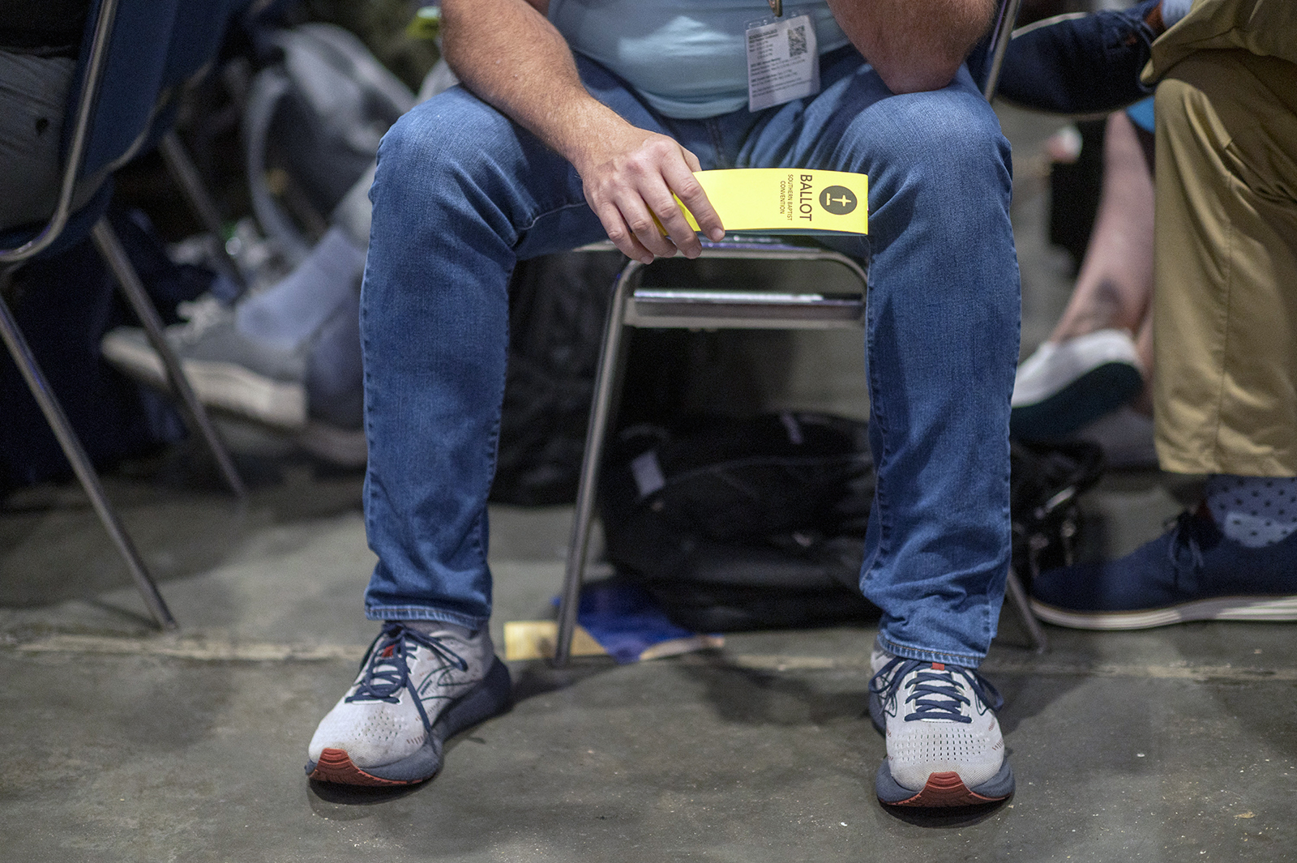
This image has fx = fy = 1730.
The physical length of the black backpack at (790, 514) comes to roughly 0.5 m.
The gray sneaker at (220, 365) measures 0.1 m across.
The black backpack at (790, 514) lies at roughly 1.7 m from the camera.
The white sneaker at (408, 707) has a width of 0.1 m.
